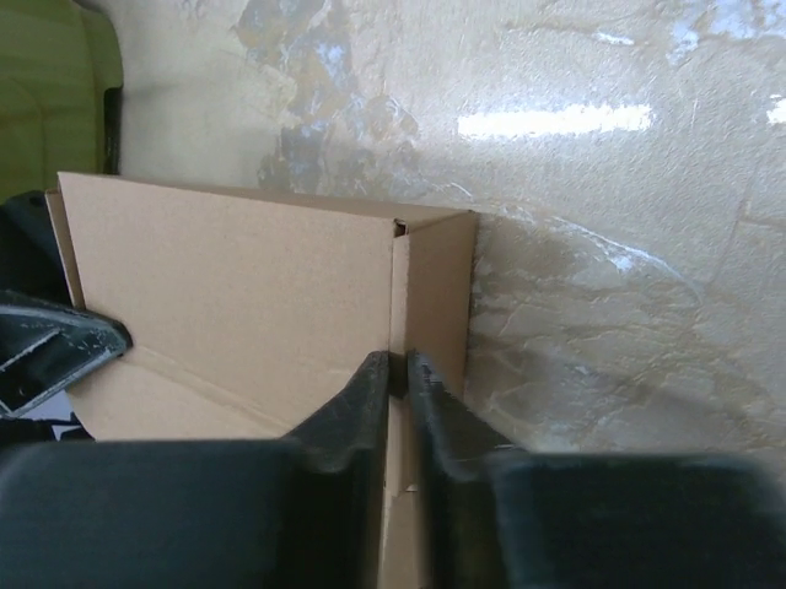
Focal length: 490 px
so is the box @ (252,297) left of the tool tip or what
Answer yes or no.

Yes

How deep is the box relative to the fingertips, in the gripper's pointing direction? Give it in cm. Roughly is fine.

3 cm

